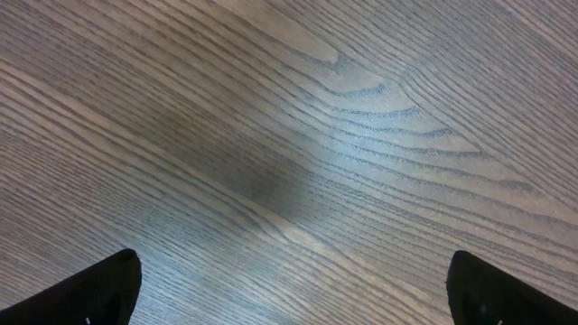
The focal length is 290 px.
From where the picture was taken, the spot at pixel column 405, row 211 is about 22.9 cm away.
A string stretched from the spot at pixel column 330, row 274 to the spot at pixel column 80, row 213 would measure 19.2 cm.
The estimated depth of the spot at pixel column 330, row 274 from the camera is 23.3 cm.
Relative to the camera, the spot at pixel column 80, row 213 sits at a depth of 21.0 cm.
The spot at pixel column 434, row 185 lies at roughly 22.8 cm from the camera.
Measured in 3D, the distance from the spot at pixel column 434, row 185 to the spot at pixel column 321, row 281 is 11.7 cm.
